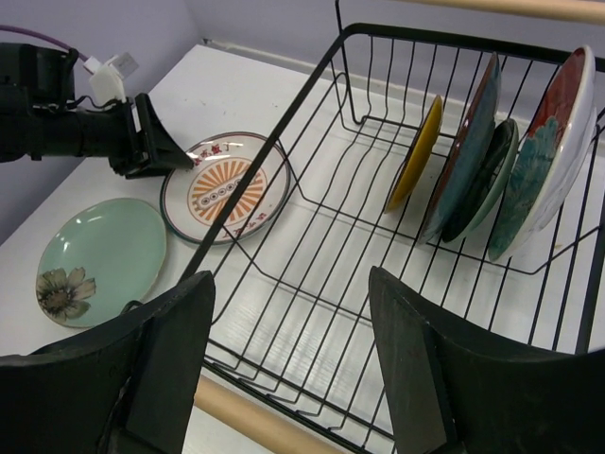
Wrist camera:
Sideways direction for the amber-yellow plate at (416, 156) to reach alignment with the gripper, in image terms: left.
Comparing the blue-teal plate at (468, 142) and the dark teal plate at (487, 181), the object at the smaller distance from the gripper's fingertips is the blue-teal plate.
